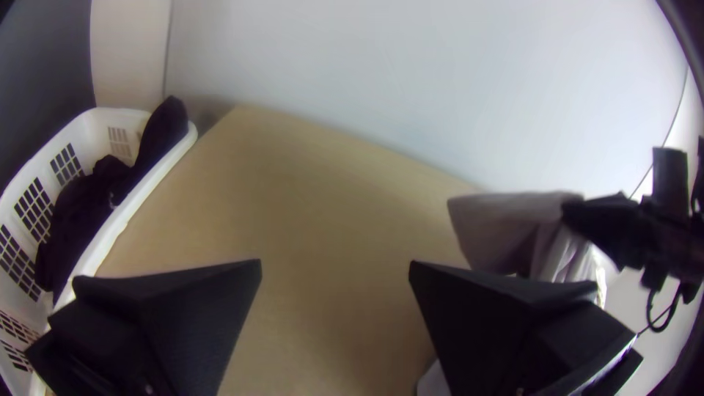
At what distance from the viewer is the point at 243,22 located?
1.573 ft

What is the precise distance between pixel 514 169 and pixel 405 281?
0.578 m

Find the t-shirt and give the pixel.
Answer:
(507, 226)

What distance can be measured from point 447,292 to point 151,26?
3.075 feet

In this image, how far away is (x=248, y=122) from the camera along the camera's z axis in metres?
0.469

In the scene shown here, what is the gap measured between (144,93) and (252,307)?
2.906ft

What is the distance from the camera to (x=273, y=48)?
1.712 ft

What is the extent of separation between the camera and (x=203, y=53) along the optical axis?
0.546 meters

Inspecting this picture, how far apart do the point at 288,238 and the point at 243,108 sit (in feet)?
1.127

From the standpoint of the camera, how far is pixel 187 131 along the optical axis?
1.208ft

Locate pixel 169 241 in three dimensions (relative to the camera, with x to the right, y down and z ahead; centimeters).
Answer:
(-19.6, 4.7, 25.3)

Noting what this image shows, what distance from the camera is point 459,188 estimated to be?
531mm

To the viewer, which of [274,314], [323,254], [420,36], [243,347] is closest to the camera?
[243,347]

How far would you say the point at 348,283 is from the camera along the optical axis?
0.291 meters

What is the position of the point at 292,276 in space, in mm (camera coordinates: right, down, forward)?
(-47, 84, 278)

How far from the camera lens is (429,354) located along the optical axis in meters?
0.246

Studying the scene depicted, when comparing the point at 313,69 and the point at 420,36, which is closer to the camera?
the point at 420,36

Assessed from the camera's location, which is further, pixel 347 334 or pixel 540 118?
pixel 540 118
